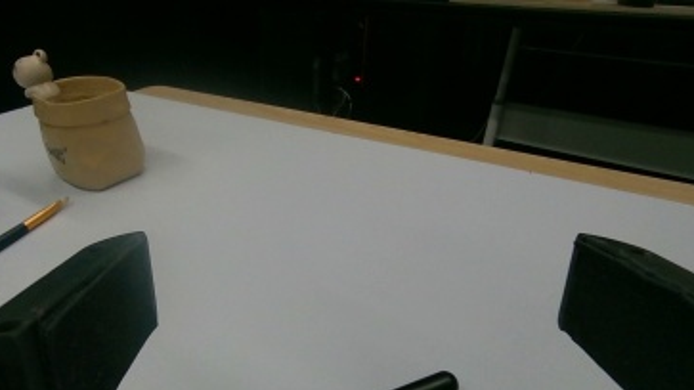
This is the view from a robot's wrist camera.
Roughly how long would you say the bear brush pot at (90, 130) is?
a: 37 cm
b: 10 cm
c: 5 cm
d: 20 cm
Answer: b
Would the bear brush pot at (90, 130) make it through a 8.9 cm-wide passage?
a: Yes
b: No
Answer: a
the depth at the bear brush pot at (90, 130)?
a: 32 cm
b: 7 cm
c: 70 cm
d: 15 cm
Answer: a
